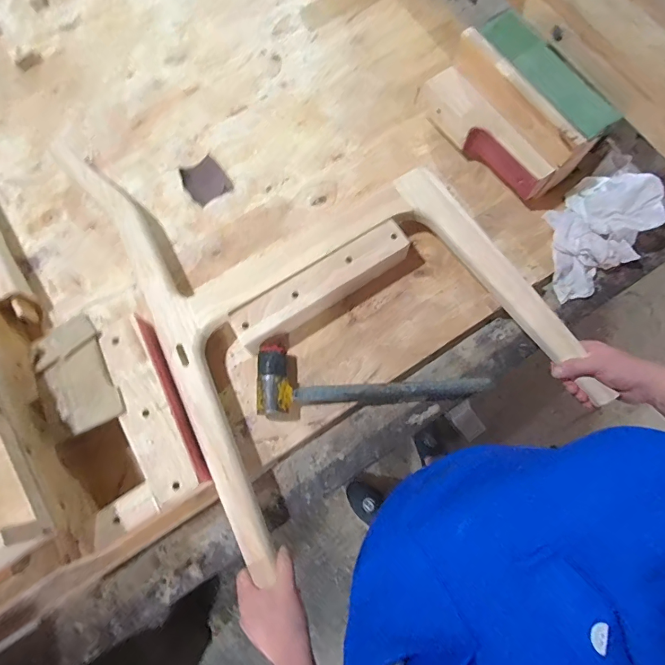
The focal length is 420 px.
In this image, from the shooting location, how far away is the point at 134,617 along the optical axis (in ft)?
1.849

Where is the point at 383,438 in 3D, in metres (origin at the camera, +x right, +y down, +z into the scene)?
(0.074, 0.155, 0.617)

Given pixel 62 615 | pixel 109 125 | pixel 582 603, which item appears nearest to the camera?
pixel 582 603

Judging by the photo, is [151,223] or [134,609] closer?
[134,609]

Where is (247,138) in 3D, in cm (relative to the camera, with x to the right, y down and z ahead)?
(-15.0, -34.2, 73.9)

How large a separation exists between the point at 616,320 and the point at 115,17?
157.6 centimetres

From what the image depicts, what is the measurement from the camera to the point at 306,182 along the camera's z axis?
70.6 cm

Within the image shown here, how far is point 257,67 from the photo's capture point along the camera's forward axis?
776mm

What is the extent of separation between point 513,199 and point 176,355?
0.578 m

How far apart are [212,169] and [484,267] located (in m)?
0.477

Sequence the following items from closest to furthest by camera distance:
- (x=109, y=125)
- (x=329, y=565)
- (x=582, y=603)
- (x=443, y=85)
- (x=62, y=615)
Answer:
(x=582, y=603)
(x=62, y=615)
(x=443, y=85)
(x=109, y=125)
(x=329, y=565)

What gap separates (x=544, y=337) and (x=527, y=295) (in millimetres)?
62

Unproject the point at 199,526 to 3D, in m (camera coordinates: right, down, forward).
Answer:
(-0.187, 0.273, 0.592)

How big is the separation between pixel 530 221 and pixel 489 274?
153 mm

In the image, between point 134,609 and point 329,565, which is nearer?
point 134,609

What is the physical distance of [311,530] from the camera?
4.149ft

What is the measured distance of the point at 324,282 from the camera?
1.976 ft

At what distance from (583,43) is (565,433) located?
1032mm

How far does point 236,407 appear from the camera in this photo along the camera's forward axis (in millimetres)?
609

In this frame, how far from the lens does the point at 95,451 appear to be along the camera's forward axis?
60.6 centimetres

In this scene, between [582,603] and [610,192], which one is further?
[610,192]

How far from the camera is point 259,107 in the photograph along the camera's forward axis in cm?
75.5

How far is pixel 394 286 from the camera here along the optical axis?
0.658m
